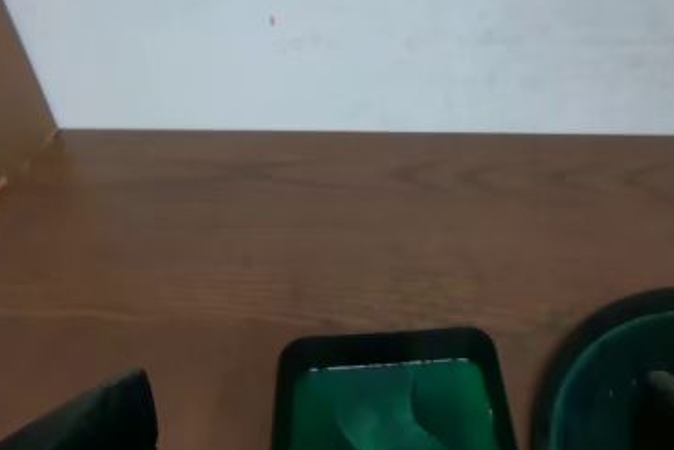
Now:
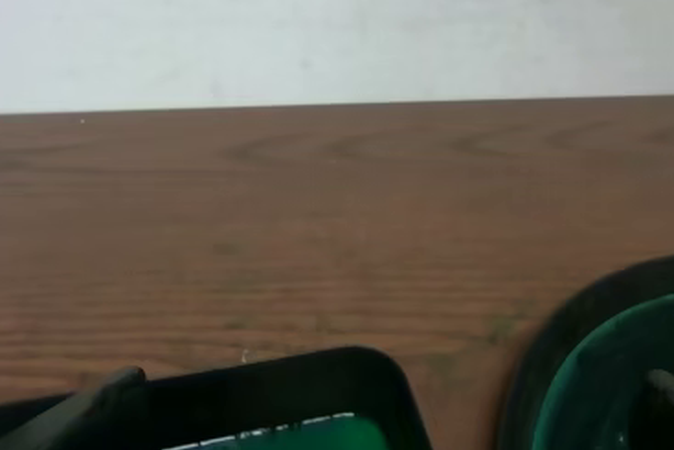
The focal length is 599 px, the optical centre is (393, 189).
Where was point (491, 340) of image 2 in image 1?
[550, 327]
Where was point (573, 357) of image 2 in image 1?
[596, 344]
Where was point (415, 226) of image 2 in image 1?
[514, 244]
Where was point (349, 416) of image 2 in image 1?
[465, 360]
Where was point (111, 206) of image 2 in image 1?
[325, 212]
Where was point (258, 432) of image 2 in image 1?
[418, 362]
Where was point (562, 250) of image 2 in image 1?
[609, 271]
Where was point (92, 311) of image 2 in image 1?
[325, 284]
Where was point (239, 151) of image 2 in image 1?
[401, 173]
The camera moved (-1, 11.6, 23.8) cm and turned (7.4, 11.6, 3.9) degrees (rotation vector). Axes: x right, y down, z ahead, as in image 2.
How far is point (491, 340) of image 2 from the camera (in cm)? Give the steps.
Same point in image 1: (550, 327)
Lens distortion: small
Without the rotation = (550, 327) rotated by (-7.4, -11.6, -3.9) degrees = (440, 398)
Disparity in y = 398 - 340 = 58 px
Pixels from centre = 398 - 189 = 209 px
Depth = (focal length * move down - pixels from centre * move ahead) / disparity = (599 * 11.6 - 209 * 23.8) / 58 = (6948.4 - 4974.2) / 58 = 1974.2 / 58 = 34.0 cm
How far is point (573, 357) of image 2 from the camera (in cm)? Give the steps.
Same point in image 1: (596, 344)
Lens distortion: small
Without the rotation = (596, 344) rotated by (-7.4, -11.6, -3.9) degrees = (486, 410)
Disparity in x = 486 - 573 = -87 px
Pixels from centre = 486 - 393 = 93 px
Depth = (focal length * move right - pixels from centre * move ahead) / disparity = (599 * (-1) - 93 * 23.8) / (-87) = (-599 - 2213.4) / (-87) = -2812.4 / (-87) = 32.3 cm
